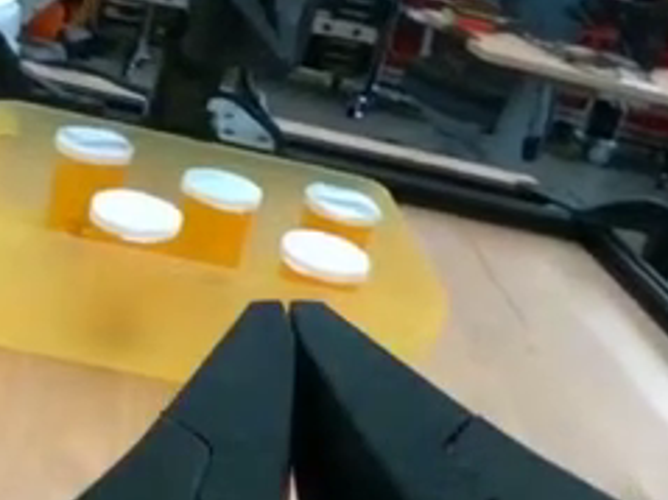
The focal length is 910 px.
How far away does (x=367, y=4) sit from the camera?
0.559 metres

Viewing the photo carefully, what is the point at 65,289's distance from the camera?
39.8 centimetres

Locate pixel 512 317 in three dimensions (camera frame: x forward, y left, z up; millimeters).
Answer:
(631, -115, -43)

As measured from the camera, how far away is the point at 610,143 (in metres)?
4.355

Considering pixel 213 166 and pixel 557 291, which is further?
pixel 557 291

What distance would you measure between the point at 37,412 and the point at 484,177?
565 mm

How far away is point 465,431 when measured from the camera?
7.5cm

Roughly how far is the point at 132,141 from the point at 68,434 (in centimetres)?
23.1

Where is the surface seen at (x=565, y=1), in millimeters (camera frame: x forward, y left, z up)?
(3100, -759, 833)

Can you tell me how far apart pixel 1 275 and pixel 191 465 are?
13.97 inches

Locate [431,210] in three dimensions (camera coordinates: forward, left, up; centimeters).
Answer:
(79.2, -8.0, 3.5)

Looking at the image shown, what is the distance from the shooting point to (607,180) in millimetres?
4286

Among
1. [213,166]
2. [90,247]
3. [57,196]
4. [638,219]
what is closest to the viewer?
[90,247]

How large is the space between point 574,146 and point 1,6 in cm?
291.5

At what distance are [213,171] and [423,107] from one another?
3174mm

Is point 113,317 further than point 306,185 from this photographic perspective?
No

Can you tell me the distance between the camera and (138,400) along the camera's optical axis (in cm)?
40.9

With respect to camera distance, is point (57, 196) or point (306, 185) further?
point (306, 185)

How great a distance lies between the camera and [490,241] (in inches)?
29.96

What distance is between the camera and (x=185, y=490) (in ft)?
0.205

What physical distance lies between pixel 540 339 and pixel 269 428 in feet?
1.823

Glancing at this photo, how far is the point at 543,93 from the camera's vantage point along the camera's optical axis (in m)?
3.080

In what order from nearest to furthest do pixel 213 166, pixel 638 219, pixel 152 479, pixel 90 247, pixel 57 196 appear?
1. pixel 152 479
2. pixel 90 247
3. pixel 57 196
4. pixel 213 166
5. pixel 638 219
